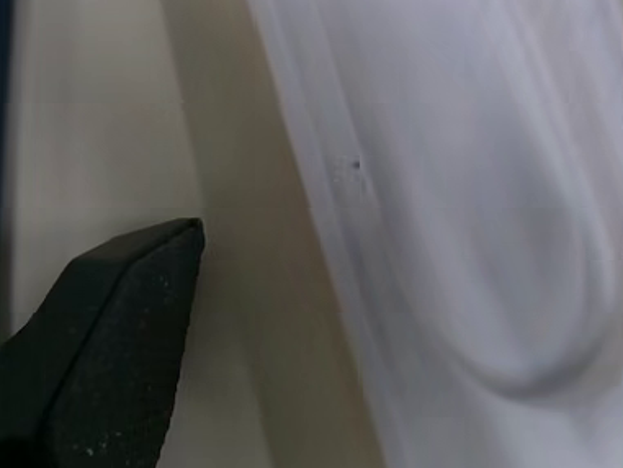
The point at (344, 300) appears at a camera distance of 10.9 centimeters.
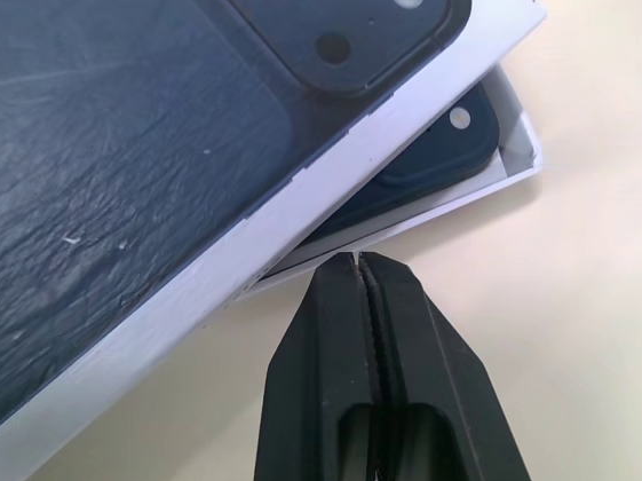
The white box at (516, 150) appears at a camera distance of 14.2 centimeters.
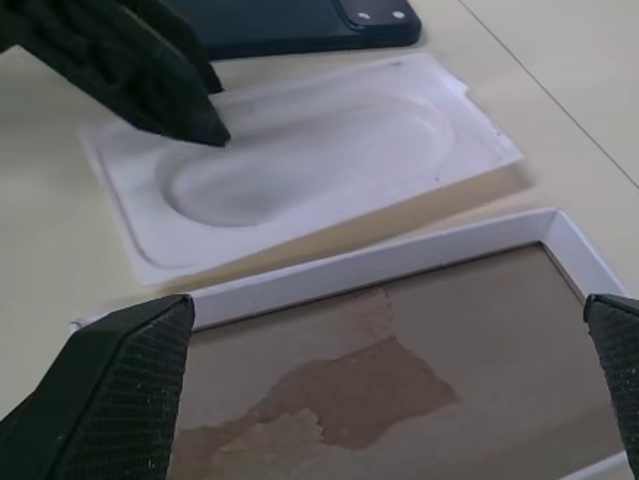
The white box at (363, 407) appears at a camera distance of 18.3 centimeters.
